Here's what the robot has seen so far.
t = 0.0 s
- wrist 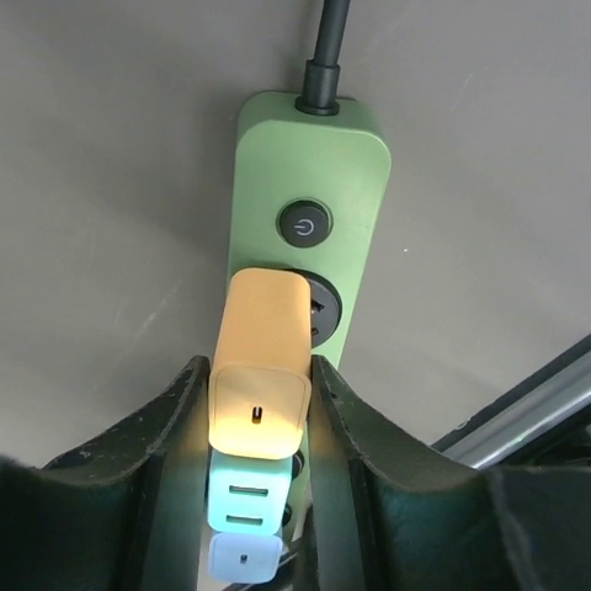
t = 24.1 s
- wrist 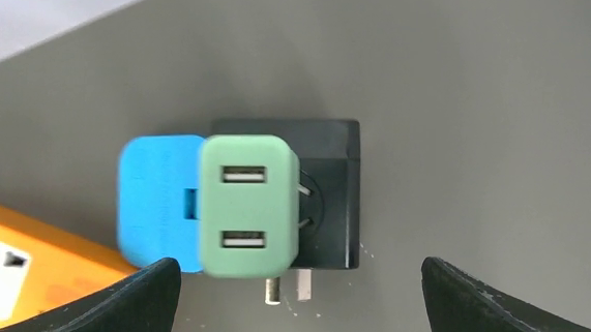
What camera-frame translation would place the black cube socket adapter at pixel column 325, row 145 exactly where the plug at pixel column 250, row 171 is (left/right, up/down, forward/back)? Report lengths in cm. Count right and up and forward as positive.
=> [-2.2, -1.4, -4.2]
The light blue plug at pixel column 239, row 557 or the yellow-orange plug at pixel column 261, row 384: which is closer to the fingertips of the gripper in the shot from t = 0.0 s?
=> yellow-orange plug
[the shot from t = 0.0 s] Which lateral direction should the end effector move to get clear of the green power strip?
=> left
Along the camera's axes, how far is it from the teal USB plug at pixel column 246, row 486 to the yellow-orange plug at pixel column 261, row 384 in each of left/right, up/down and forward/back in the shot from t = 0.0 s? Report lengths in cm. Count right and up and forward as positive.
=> [+0.6, +4.0, -2.9]
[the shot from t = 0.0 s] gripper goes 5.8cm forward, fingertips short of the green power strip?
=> No.
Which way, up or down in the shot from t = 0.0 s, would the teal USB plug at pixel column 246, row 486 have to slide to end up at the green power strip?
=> up
